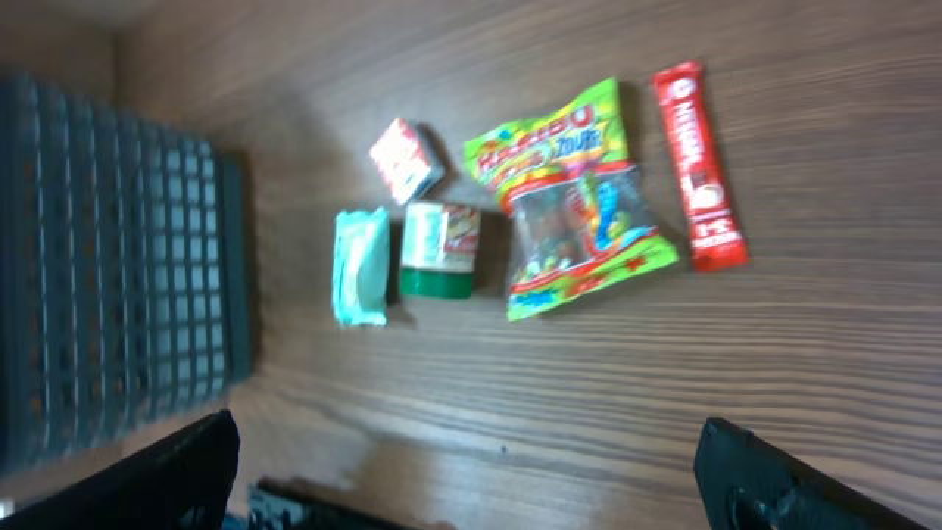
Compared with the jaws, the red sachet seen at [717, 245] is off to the right.
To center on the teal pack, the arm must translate left.
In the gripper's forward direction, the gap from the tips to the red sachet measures 246 mm.
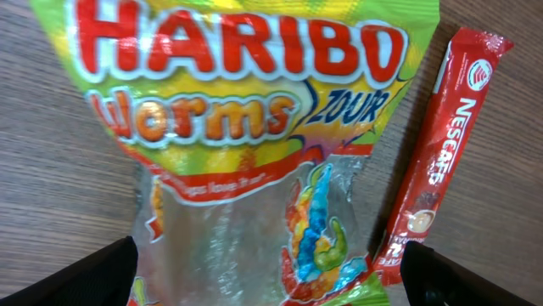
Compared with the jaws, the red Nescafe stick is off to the right.
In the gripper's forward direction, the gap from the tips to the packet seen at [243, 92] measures 9 mm.
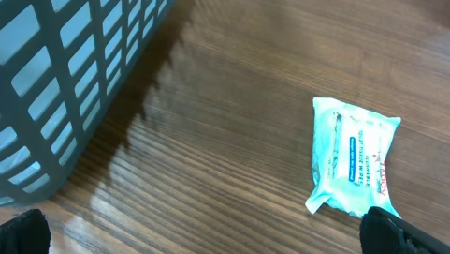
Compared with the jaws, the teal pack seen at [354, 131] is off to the right.
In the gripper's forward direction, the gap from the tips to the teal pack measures 174 mm.
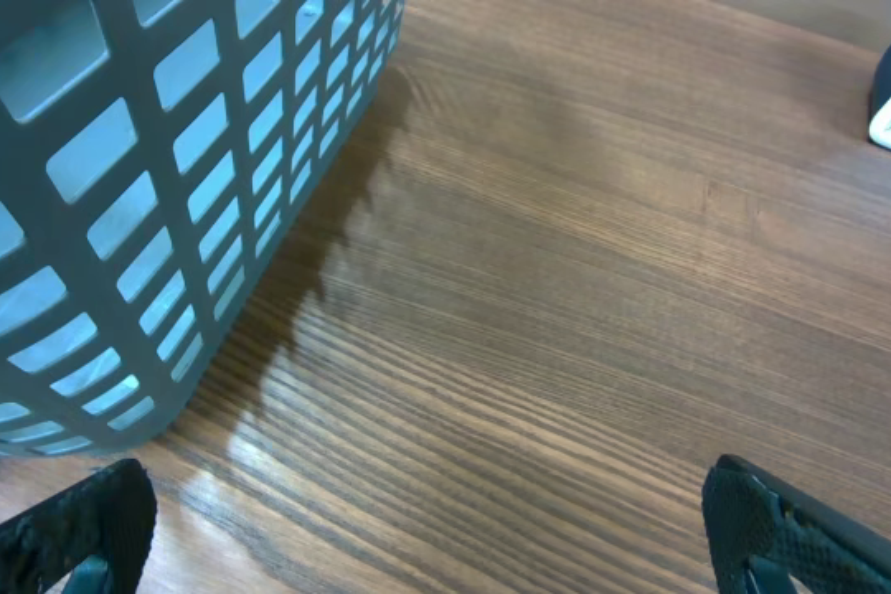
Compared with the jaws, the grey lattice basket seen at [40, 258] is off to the left.
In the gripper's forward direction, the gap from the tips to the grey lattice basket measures 38 mm.
